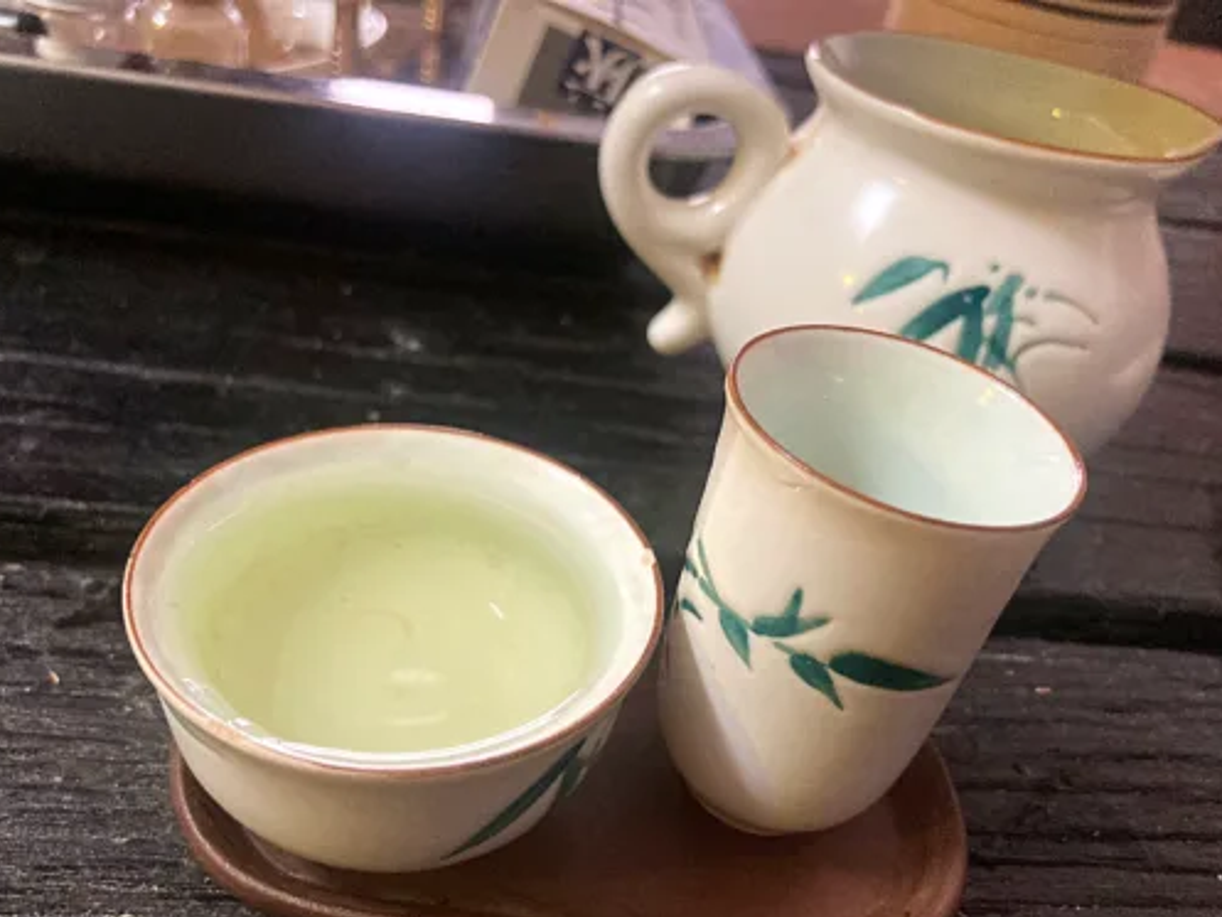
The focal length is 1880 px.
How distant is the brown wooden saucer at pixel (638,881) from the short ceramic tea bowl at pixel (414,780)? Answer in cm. 4.1 cm
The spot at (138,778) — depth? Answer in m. 0.239 m
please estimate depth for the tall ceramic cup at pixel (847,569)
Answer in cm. 21.1 cm
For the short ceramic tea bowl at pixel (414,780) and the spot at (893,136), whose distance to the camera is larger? the spot at (893,136)
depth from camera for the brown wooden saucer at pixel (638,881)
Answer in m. 0.232 m
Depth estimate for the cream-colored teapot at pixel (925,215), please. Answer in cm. 26.5 cm
